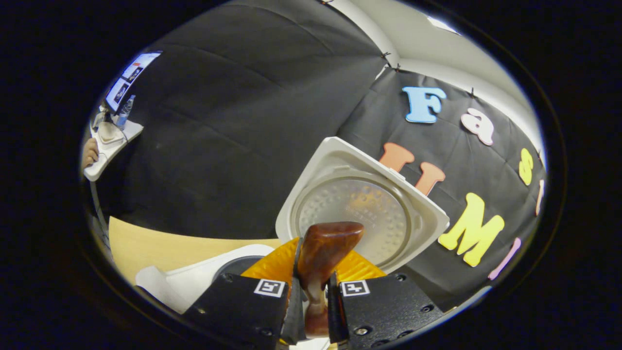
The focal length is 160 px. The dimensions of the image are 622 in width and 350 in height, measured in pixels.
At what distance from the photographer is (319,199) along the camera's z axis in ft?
0.686

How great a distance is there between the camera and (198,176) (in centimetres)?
63.1

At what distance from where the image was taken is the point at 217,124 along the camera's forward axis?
1.909ft

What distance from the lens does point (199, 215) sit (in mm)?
705

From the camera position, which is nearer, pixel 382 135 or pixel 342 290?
pixel 342 290

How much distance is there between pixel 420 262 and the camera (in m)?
0.435

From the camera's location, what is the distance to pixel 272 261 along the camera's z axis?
9.4cm

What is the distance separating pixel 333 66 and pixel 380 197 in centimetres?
83.0

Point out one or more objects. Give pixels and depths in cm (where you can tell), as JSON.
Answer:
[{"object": "pot", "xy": [235, 266]}, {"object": "lid", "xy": [355, 211], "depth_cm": 20.0}, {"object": "brown wooden spoon", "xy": [325, 246], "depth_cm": 7.0}]

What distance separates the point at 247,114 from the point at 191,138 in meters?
0.297

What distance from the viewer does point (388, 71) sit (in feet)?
2.403

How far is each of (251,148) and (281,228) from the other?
0.584m

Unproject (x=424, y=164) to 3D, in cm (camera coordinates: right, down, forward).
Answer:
(49.9, -7.1, 56.8)

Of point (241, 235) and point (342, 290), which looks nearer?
point (342, 290)

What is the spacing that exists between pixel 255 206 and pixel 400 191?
639mm

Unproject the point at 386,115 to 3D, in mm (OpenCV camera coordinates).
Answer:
(396, -380, 711)

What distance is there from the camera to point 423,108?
0.606 meters
